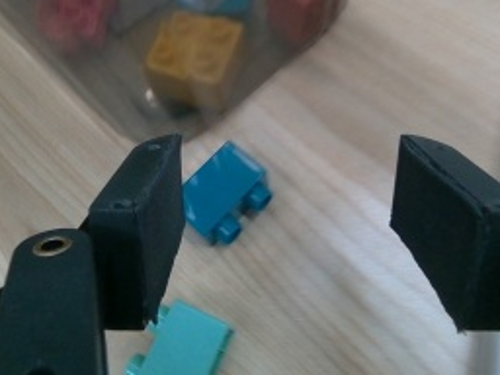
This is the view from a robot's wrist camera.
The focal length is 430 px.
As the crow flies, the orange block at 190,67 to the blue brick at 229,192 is 2in.
